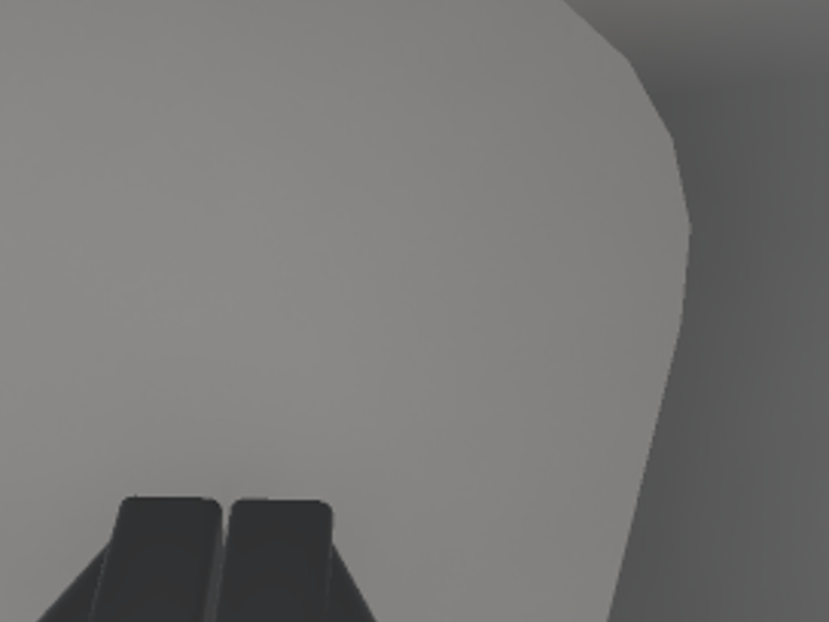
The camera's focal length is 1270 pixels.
How far vertically does pixel (312, 297) sit from the gripper's forward line, in the gripper's own frame? Roughly 0.8 inches up.
Needed: the hand-frame displacement taking the fingertips to pixel (342, 431). The move is 0.4 inches to the right, 0.4 inches up and 0.4 inches forward.
Pixel (312, 297) is how far from the camera? Roughly 4.7 inches from the viewpoint.
How far is pixel (312, 297) displaced sideways from the gripper fingers? Just about 0.3 inches to the right.
